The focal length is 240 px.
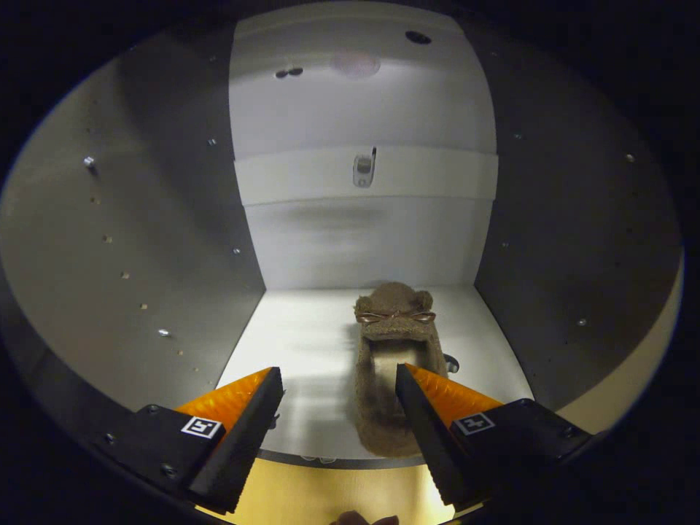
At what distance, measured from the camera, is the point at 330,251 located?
0.35m

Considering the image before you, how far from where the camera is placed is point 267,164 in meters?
0.28

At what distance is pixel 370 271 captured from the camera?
363 mm

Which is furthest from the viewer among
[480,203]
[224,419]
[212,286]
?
[480,203]

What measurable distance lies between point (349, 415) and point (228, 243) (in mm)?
261

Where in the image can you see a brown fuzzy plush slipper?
(389,379)

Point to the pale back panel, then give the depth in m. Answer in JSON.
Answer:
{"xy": [363, 240], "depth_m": 0.334}

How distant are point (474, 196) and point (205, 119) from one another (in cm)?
35.7

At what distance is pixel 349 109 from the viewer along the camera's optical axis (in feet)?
0.77

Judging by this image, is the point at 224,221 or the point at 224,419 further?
the point at 224,221

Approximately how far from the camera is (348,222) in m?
0.32

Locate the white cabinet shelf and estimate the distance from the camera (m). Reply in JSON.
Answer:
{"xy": [298, 342], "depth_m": 0.273}

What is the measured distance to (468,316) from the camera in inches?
11.89

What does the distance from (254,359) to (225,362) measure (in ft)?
0.12

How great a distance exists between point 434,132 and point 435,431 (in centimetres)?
32.7

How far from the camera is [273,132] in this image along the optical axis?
0.25m

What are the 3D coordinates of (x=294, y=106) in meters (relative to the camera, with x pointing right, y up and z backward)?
(-0.065, 0.225, -0.231)

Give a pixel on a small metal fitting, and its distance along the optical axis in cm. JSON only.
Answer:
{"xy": [363, 168], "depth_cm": 27.8}

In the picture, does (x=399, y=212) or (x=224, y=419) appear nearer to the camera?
(x=224, y=419)

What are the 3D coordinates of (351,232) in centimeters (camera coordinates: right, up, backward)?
(0.3, 4.7, -32.9)

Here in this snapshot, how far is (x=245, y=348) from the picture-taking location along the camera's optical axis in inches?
10.18
